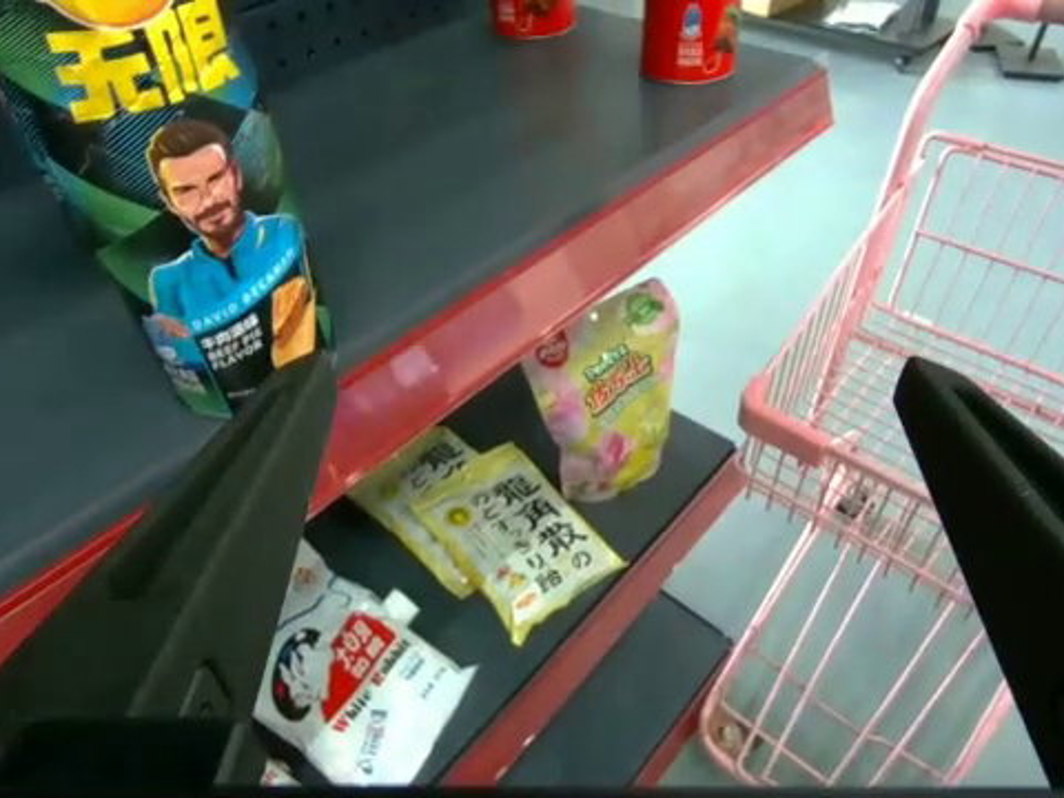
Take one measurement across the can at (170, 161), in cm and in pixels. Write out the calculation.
Real span ≈ 7.0 cm
Edge pixels: (71, 220), (262, 107)
Apparent span = √((262 − 71)² + (220 − 107)²) = 222 px
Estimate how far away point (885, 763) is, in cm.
101.4
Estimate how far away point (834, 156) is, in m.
2.307
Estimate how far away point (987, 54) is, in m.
2.874
